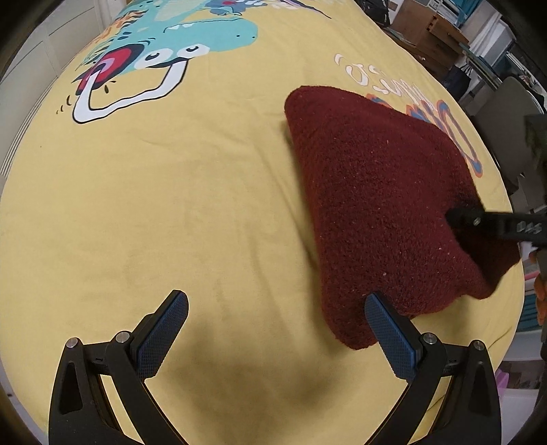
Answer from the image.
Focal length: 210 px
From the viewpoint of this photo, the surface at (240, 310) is 16.8 cm away.
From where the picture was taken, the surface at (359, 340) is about 12.9 cm away.
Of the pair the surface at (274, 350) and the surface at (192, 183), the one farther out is the surface at (192, 183).
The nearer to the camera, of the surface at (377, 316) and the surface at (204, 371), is the surface at (377, 316).
